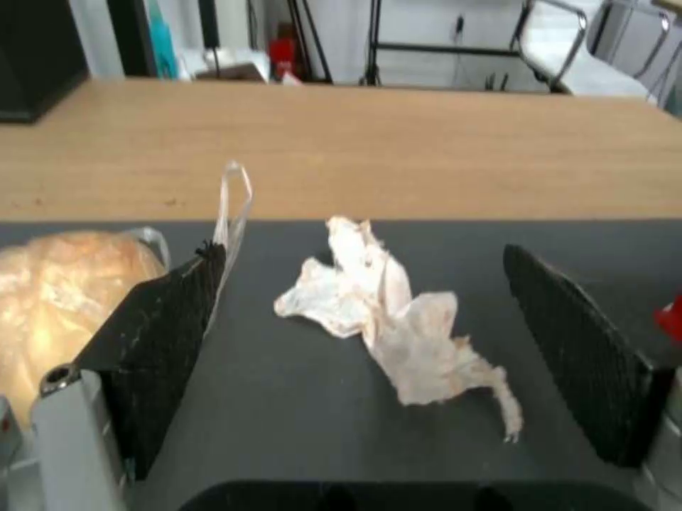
Input: Camera-to-crumpled tissue @ (398, 319) range?
Output: 18.8 centimetres
Input: Camera-to-spot at (207, 287) range?
Output: 11.2 centimetres
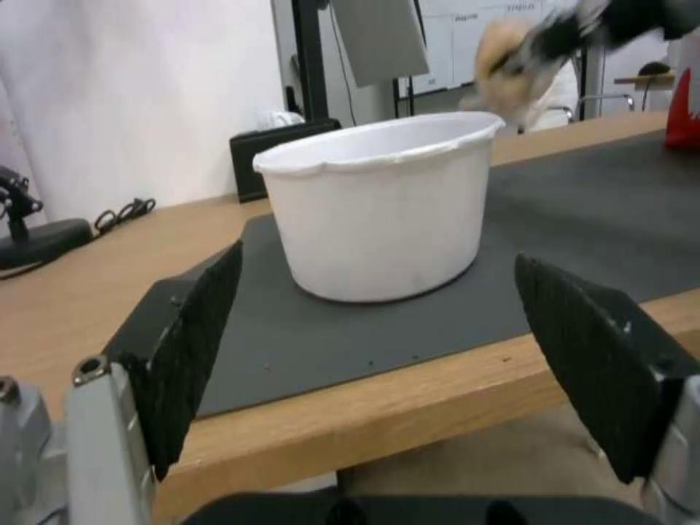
Input: Camera-to-spot at (534, 162) range?
Output: 60.1 centimetres
Input: Camera-to-bowl @ (387, 203) range?
Output: 25.0 centimetres
